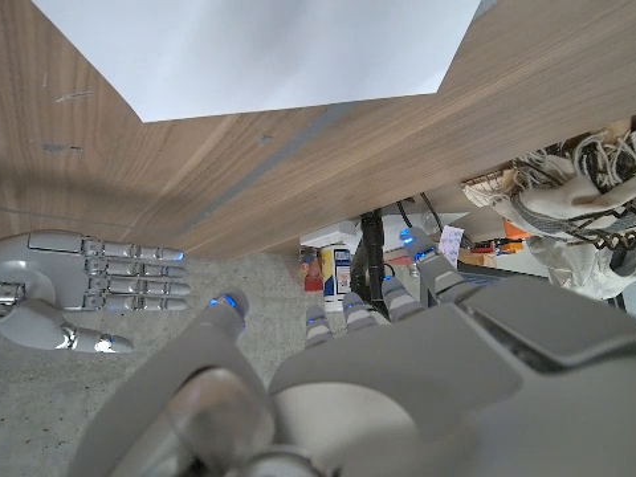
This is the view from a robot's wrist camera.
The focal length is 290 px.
dist point 604,213 to point 135,213 (cm)	74
dist point 137,343 to point 550,138 (cm)	97
dist point 337,82 to point 43,159 (cm)	35
point 12,277 distance from lens (cm)	30
sensor-to-point 137,343 distance (cm)	79
closest between point 337,82 and point 550,138	point 337,82
closer one (point 604,213, point 43,159)	point 43,159
